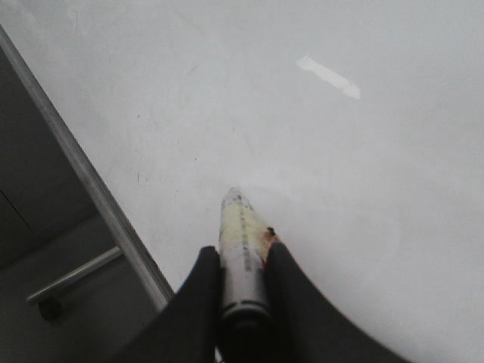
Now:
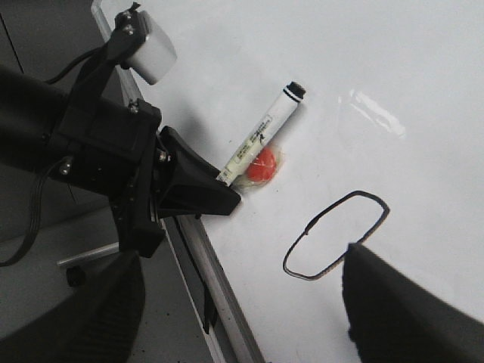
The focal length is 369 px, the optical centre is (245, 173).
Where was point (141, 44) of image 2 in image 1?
moved
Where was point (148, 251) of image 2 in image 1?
moved
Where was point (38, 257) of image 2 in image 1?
[5, 298]
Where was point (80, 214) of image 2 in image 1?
[41, 243]
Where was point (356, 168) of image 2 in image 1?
[271, 108]
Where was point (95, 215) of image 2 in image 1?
[58, 241]
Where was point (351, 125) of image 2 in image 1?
[257, 60]
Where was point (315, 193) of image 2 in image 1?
[235, 151]
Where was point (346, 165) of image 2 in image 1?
[260, 108]
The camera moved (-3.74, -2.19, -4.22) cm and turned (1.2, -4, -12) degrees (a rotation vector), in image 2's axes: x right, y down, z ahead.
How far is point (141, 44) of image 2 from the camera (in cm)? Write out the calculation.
Match in image 1: it moved, so can't triangulate
Depth ≈ 19.8 cm
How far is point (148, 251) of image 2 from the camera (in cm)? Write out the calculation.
Match in image 1: it moved, so can't triangulate
Depth ≈ 20.5 cm
